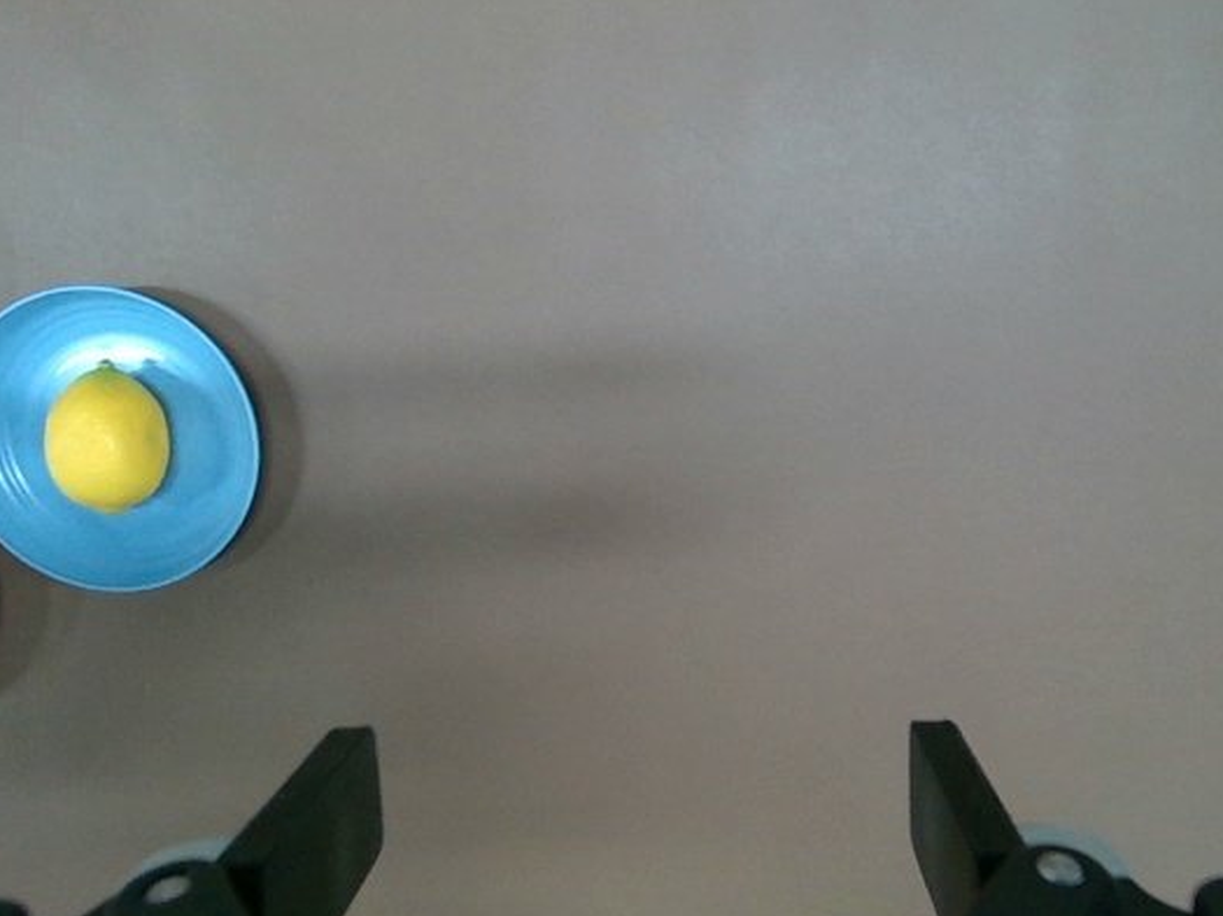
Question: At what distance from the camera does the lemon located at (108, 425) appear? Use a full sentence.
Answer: In camera coordinates, the lemon located at (108, 425) has a depth of 54.6 cm.

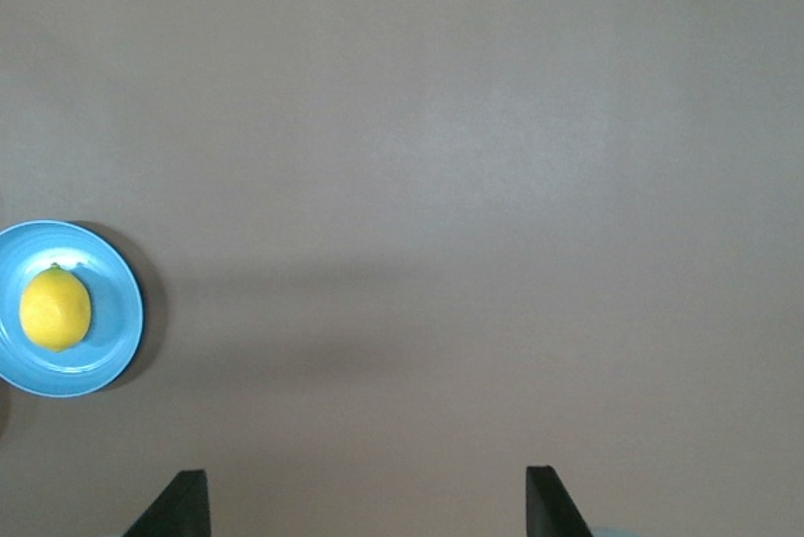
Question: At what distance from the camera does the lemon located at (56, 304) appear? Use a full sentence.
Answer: In camera coordinates, the lemon located at (56, 304) has a depth of 56.6 cm.

